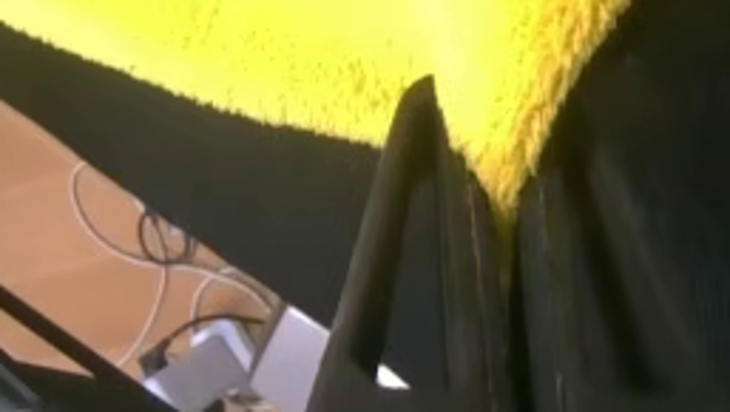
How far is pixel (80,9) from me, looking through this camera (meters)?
0.165 m.
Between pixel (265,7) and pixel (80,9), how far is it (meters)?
0.036 m.
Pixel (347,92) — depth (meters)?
0.144 m.
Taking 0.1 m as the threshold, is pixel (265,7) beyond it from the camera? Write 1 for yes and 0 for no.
1
